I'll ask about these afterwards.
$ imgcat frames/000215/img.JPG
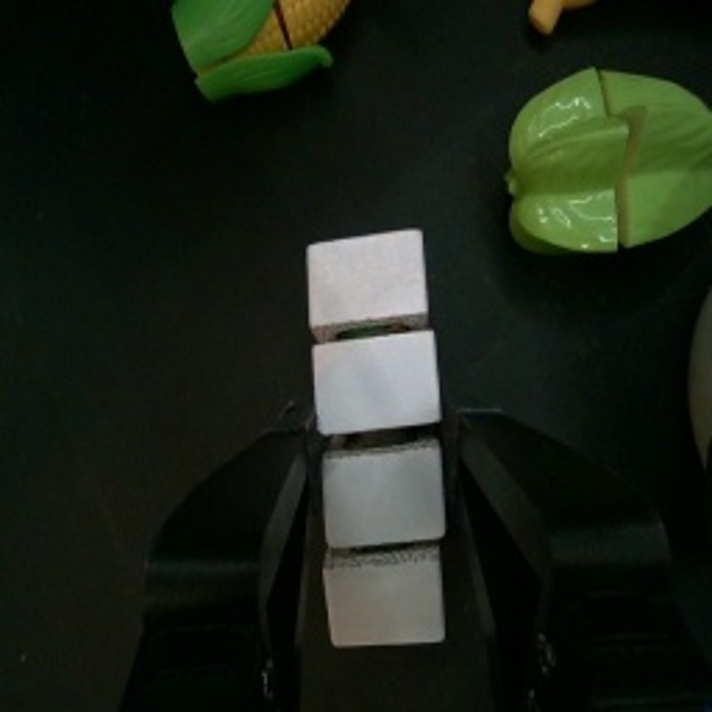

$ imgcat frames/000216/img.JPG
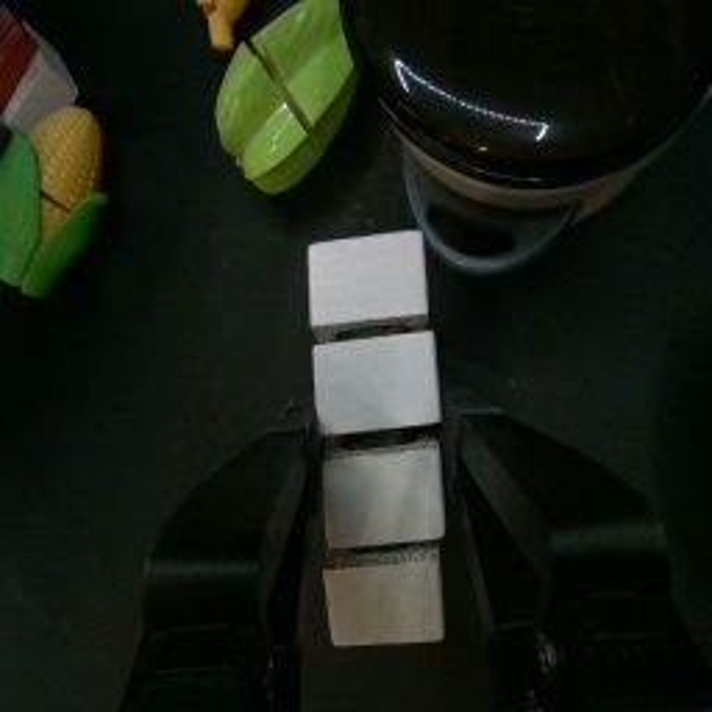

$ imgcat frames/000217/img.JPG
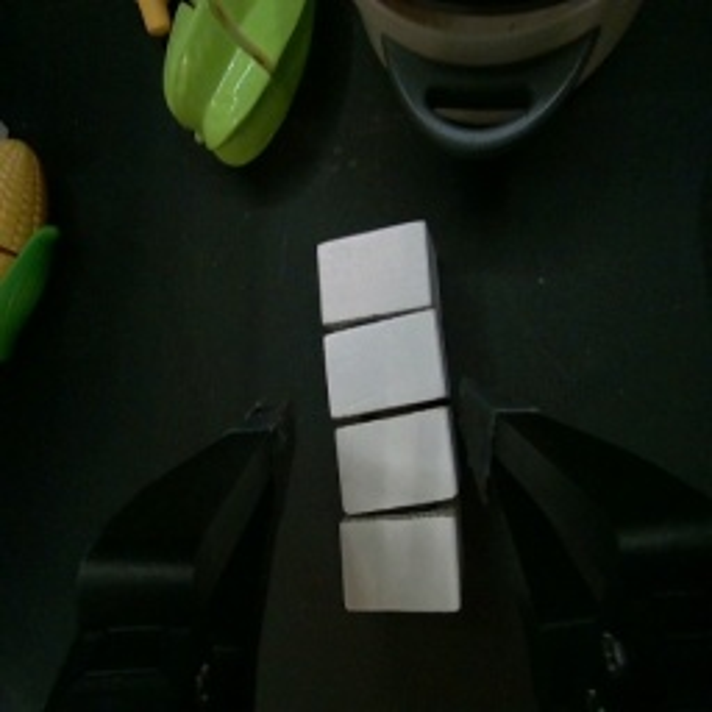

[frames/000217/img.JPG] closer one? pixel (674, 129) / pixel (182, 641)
pixel (182, 641)
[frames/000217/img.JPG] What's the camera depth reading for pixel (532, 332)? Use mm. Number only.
157
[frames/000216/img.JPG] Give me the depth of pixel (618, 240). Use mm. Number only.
167
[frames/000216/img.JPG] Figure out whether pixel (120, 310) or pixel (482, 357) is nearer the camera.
pixel (482, 357)
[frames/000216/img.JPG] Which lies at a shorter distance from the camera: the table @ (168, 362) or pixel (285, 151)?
pixel (285, 151)
